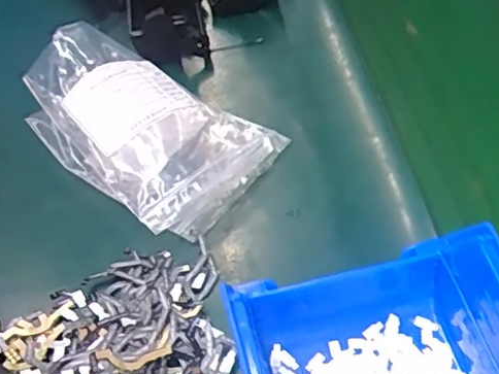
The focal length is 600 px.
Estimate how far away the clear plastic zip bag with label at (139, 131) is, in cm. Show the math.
Opposite edges: (26, 72), (241, 195)
Physical span ≈ 15.1 cm
Apparent span = √((241 − 26)² + (195 − 72)²) = 248 px
Distance = focal length × physical span ÷ apparent span = 600 × 15.1 ÷ 248 = 36.5 cm
